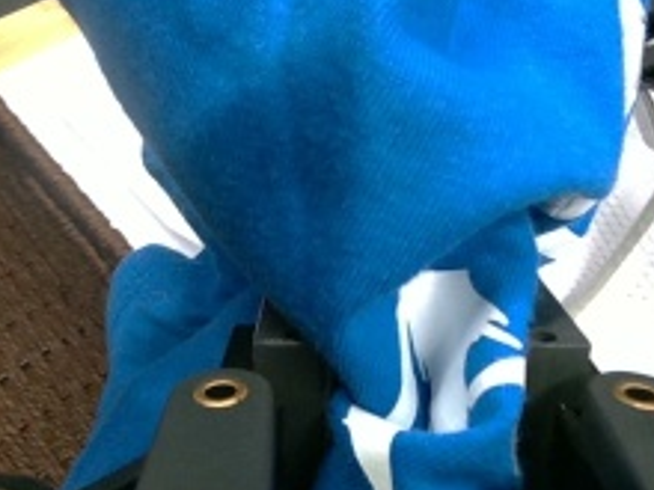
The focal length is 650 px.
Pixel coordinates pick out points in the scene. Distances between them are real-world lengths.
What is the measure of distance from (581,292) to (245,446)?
34.8 cm

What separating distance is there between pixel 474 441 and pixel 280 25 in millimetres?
50

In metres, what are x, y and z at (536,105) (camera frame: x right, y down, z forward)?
(0.023, -0.015, 0.071)

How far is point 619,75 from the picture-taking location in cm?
7.4

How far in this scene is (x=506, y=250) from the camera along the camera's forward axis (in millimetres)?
78

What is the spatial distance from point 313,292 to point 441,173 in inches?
0.80

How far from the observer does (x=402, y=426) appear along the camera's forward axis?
0.256 feet

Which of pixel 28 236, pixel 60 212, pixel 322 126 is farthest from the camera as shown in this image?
pixel 28 236

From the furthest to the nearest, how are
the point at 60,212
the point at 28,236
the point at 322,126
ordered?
the point at 28,236 → the point at 60,212 → the point at 322,126

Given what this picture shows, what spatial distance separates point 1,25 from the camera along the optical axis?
0.460 metres

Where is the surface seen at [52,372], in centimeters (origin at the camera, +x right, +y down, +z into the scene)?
(-13.3, 6.2, 31.2)

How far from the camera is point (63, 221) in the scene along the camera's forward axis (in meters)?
0.302

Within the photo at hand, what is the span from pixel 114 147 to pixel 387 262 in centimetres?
35.6

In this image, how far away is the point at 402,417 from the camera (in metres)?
0.078

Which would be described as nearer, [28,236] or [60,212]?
[60,212]

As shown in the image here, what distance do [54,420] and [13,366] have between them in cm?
3.5

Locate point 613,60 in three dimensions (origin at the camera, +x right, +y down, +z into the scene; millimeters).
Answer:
(33, -21, 73)

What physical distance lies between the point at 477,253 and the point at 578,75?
23mm

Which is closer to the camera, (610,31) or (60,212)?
(610,31)

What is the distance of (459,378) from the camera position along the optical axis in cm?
7.9

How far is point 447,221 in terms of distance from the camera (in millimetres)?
70

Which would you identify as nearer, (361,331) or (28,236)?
(361,331)

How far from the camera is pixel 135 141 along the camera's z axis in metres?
0.398
